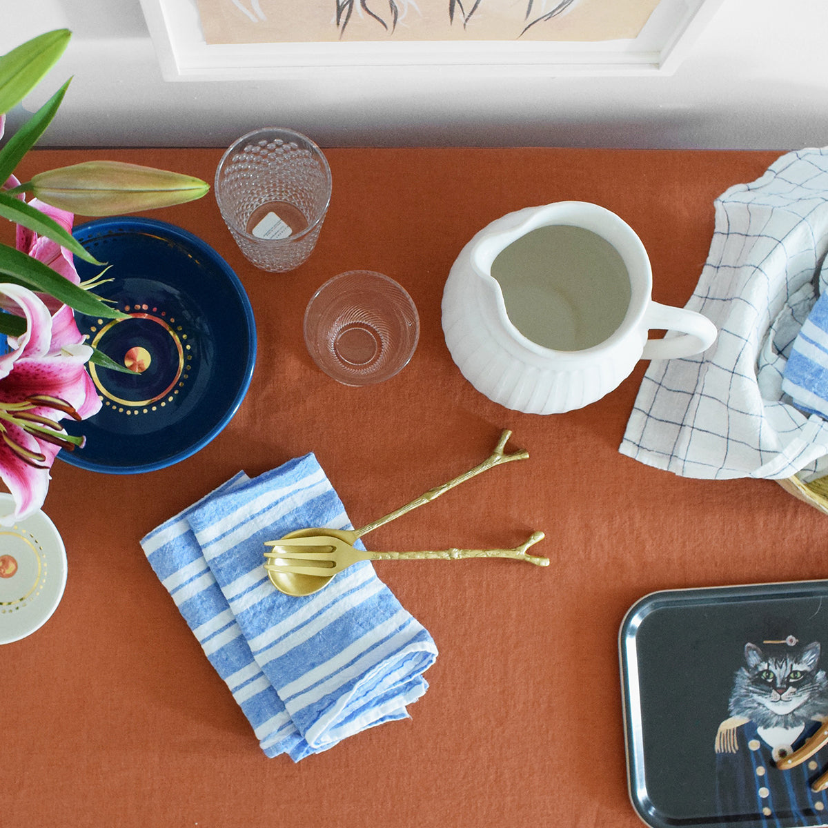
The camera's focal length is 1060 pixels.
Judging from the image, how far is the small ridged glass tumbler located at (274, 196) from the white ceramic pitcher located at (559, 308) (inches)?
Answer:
10.1in.
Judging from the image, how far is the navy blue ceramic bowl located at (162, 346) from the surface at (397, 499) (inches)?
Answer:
8.8in.
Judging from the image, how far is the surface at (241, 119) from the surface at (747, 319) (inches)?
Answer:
17.7in.
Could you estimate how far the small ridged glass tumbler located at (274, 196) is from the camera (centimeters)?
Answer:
87.1cm.
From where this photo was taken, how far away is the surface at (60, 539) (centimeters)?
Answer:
82.9cm.
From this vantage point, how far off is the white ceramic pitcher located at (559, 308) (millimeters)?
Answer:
795mm.
